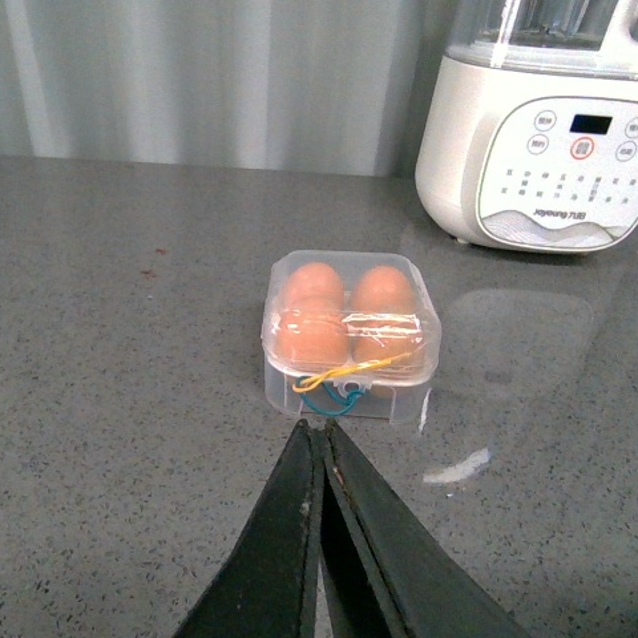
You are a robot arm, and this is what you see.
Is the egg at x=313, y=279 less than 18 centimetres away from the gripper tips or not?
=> No
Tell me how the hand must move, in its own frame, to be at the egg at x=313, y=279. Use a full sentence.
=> The TCP reaches the egg at x=313, y=279 after a tool-frame translation of 2.3 centimetres right, 6.9 centimetres down and 22.0 centimetres forward.
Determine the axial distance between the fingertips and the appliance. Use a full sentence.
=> The along-axis distance from the fingertips to the appliance works out to 37.8 centimetres.
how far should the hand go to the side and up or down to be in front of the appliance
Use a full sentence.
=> You point straight at the appliance after moving 23.2 centimetres right and 1.9 centimetres up.
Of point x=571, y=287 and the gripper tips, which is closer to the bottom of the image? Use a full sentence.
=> The gripper tips are nearer the bottom of the image than point x=571, y=287.
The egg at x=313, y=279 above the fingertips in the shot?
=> Yes.
